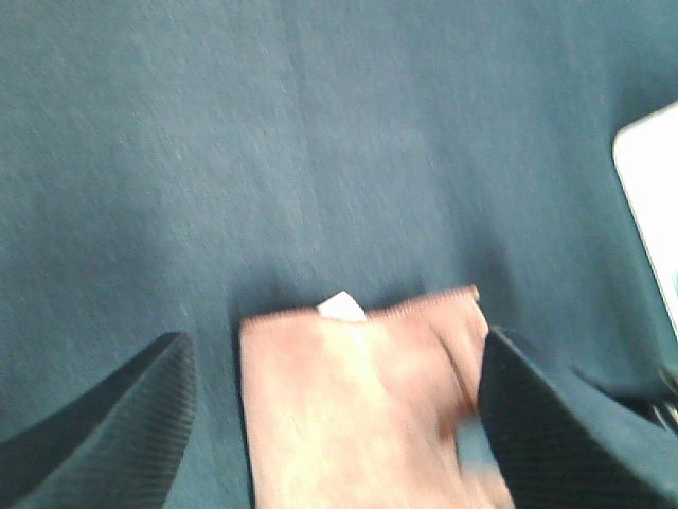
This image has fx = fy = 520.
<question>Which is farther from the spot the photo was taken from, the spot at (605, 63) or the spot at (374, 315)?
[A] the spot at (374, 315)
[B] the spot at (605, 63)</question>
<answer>[B] the spot at (605, 63)</answer>
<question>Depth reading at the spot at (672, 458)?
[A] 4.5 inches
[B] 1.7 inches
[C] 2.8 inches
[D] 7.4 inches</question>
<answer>[C] 2.8 inches</answer>
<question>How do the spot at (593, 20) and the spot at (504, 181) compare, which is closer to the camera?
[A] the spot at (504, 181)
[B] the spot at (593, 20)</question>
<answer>[A] the spot at (504, 181)</answer>
